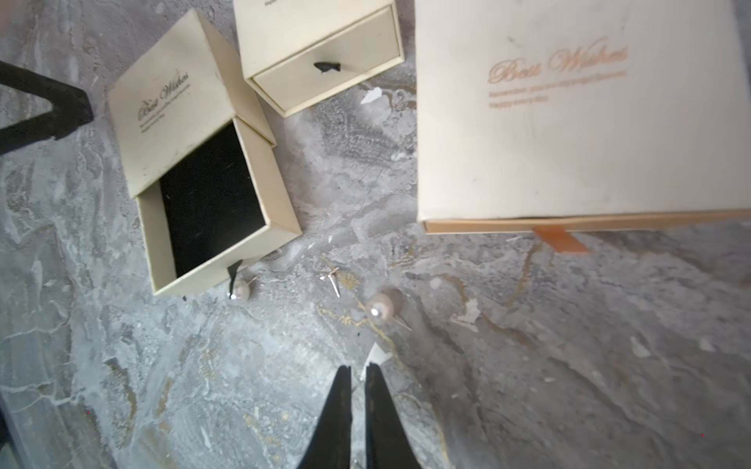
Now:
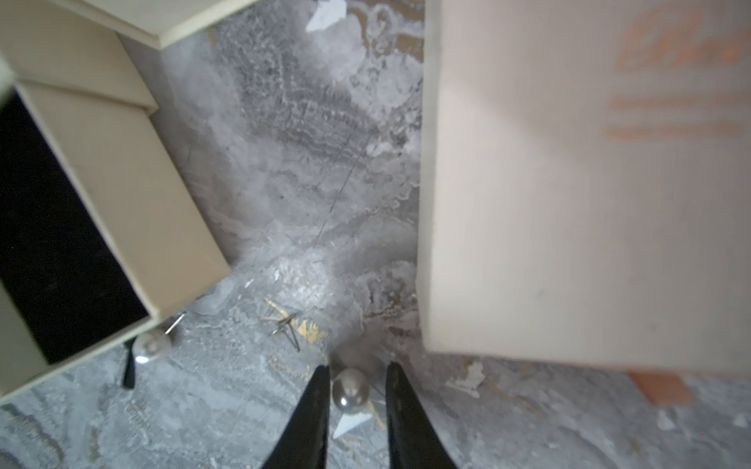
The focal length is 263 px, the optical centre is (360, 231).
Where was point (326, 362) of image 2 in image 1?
[358, 305]
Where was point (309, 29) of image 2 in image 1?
[362, 103]
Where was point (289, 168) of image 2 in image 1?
[345, 171]
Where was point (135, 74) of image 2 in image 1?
[269, 129]
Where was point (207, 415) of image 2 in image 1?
[261, 361]
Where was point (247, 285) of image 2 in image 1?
[309, 247]
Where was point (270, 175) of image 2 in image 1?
[333, 176]
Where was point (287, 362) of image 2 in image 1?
[330, 306]
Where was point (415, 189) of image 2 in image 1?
hidden
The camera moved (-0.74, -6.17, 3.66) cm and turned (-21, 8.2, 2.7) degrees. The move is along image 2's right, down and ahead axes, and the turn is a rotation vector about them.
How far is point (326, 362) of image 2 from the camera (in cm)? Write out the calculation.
Match in image 1: (358, 305)
Lens distortion: small, but non-square pixels can throw off triangulation
Depth ≈ 10.1 cm
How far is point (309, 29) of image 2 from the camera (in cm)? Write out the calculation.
Match in image 1: (362, 103)
Lens distortion: small, but non-square pixels can throw off triangulation
Depth ≈ 7.8 cm
